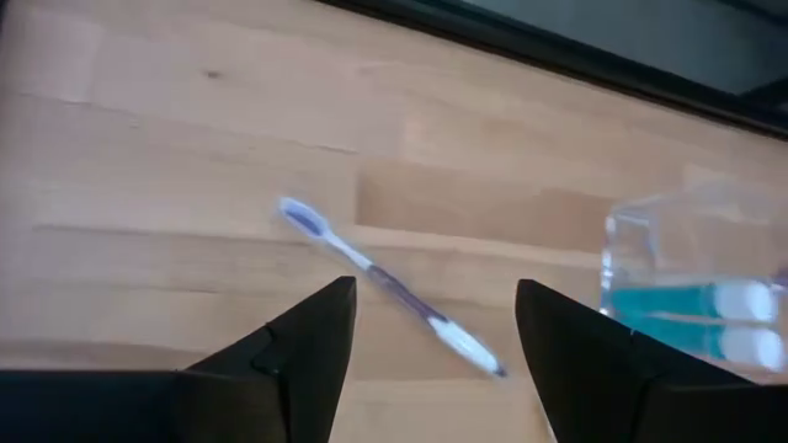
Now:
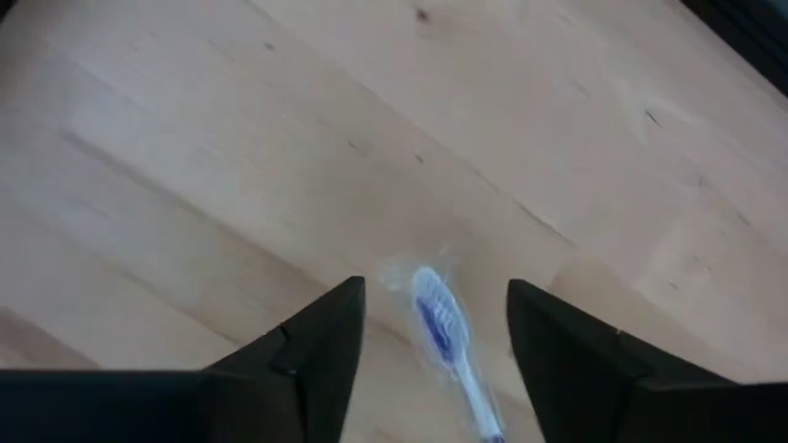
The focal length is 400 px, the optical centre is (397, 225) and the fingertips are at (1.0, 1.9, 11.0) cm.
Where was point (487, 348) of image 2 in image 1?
[340, 223]
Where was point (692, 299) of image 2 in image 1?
[435, 151]
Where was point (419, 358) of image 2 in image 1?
[303, 240]
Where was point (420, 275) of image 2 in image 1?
[283, 202]
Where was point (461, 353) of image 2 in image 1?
[327, 231]
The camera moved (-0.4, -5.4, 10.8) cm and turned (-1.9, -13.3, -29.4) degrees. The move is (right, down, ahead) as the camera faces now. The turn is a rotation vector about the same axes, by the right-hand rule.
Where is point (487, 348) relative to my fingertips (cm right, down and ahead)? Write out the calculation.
In image 1: (340, 223)
Lens distortion: small
Without the rotation = (340, 223) rotated by (1.9, 13.3, 29.4) degrees = (441, 206)
Parallax in y = 206 − 348 = -142 px
Pixels from centre = 206 − 225 = -19 px
Depth = (focal length × move down − pixels from centre × move ahead) ÷ parallax = (400 × (-5.4) − (-19) × 10.8) ÷ (-142) = (-2160 − (-205.2)) ÷ (-142) = -1954.8 ÷ (-142) = 13.8 cm
Right of the camera = (x − centre x) × depth ÷ focal length = (487 − 397) × 13.8 ÷ 400 = 3.1 cm
Down from the camera = (y − centre y) × depth ÷ focal length = (348 − 225) × 13.8 ÷ 400 = 4.2 cm
From the fingertips = (right, down, depth) − fingertips = (3.1, 4.2, 13.8) − (1.0, 1.9, 11.0) = (2.1, 2.3, 2.8) cm
Would closing now pinch that exact spot? no
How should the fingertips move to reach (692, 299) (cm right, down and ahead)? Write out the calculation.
In image 1: (435, 151)
Lens distortion: small
Without the rotation = (435, 151) rotated by (1.9, 13.3, 29.4) degrees = (567, 187)
Parallax in x = 567 − 692 = -125 px
Pixels from centre = 567 − 397 = 170 px
Depth = (focal length × move right − pixels from centre × move ahead) ÷ parallax = (400 × (-0.4) − 170 × 10.8) ÷ (-125) = (-160 − 1836) ÷ (-125) = -1996 ÷ (-125) = 16.0 cm
Right of the camera ≈ 12.0 cm
Down from the camera ≈ 3.0 cm
From the fingertips = (right, down, depth) − fingertips = (12.0, 3.0, 16.0) − (1.0, 1.9, 11.0) = (11.0, 1.1, 5.0) cm
Would closing now pinch that exact spot? no
